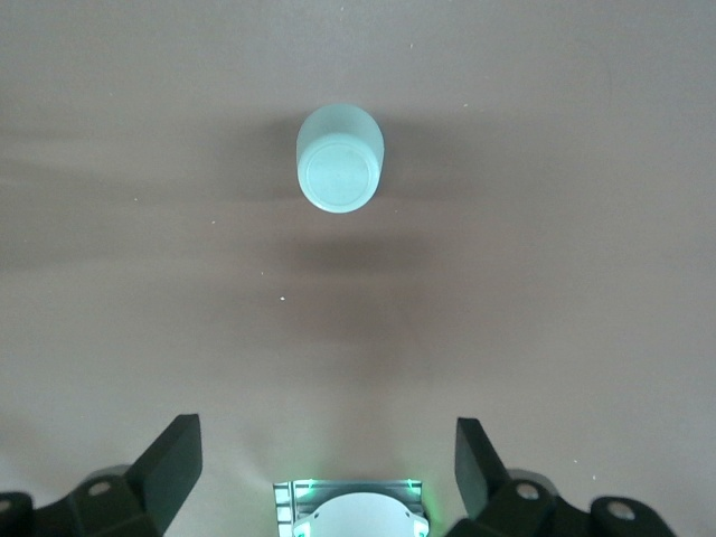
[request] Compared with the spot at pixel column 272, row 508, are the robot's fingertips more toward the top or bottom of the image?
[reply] Top.
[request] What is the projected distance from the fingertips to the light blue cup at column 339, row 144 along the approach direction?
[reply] 5.5 in.
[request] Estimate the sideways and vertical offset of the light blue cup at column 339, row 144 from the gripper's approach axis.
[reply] 0.1 in left, 5.0 in up.
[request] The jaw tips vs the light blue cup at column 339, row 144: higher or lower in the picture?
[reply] Lower.
